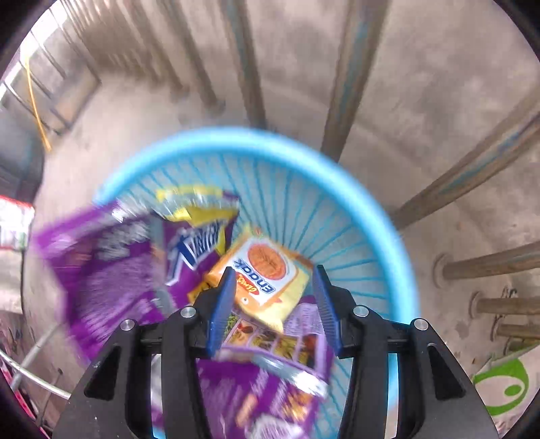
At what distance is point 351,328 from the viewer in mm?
65

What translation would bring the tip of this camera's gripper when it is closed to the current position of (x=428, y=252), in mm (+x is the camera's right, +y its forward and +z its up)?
(266, 156, -18)

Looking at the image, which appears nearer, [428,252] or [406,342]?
[406,342]

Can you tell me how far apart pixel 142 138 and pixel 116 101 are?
33.1cm

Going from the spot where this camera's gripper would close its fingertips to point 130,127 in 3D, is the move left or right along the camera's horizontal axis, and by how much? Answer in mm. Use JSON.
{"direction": "left", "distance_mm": 381}

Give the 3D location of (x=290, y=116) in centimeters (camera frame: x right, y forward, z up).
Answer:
(3.2, 37.5, 20.5)

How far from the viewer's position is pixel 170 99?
424 mm

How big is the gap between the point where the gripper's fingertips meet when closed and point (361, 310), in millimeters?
68

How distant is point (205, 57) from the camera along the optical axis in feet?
1.495

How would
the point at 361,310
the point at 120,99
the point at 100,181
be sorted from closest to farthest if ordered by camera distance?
the point at 361,310 < the point at 100,181 < the point at 120,99

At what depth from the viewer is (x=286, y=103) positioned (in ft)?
1.239

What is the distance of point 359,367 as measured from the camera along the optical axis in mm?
44

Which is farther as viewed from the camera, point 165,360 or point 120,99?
point 120,99

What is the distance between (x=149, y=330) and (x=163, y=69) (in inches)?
25.31

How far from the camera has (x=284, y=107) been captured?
1.241ft

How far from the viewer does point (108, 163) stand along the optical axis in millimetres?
386

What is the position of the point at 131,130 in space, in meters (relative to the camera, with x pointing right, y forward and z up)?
(-0.372, 0.408, 0.234)

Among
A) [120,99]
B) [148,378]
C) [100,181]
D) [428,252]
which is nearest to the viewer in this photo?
[148,378]

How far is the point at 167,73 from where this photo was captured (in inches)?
16.89

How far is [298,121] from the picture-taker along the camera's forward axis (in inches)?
14.72

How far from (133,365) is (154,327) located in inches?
0.82

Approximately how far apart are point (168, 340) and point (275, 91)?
46.4 centimetres

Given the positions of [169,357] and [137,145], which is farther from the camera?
[137,145]

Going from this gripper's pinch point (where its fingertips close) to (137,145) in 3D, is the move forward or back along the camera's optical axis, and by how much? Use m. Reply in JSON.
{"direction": "forward", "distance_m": 0.259}

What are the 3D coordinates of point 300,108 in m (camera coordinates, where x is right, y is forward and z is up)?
(0.051, 0.372, 0.225)
